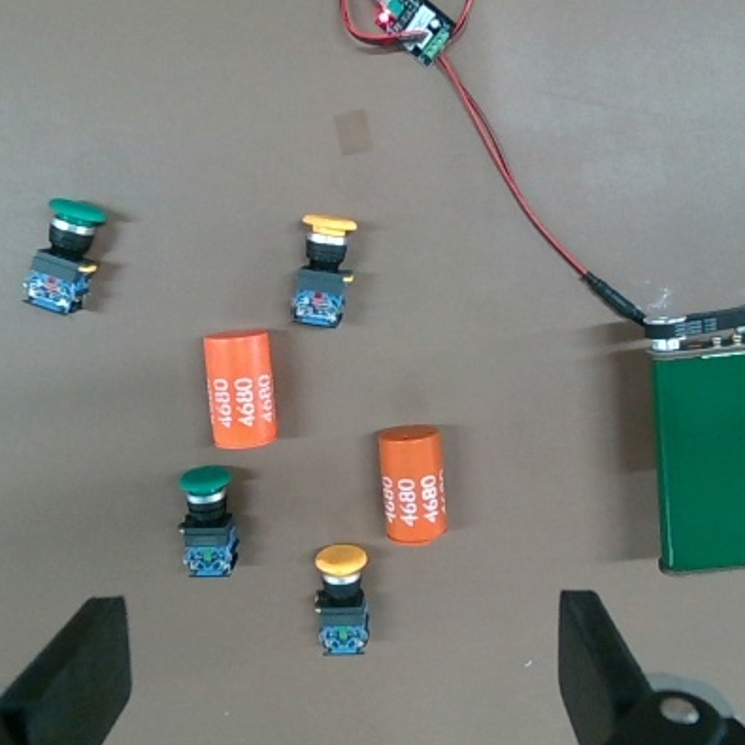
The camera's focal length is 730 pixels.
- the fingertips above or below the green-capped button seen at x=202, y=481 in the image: below
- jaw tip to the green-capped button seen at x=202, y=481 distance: 40.1 cm
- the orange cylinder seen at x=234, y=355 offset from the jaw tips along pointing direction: 35.3 cm
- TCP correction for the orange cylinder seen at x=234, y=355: 10.3 cm to the left, then 1.7 cm up
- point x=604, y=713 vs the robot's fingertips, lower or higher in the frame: lower
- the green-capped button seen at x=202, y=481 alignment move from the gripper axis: 13.2 cm to the left, then 8.0 cm down
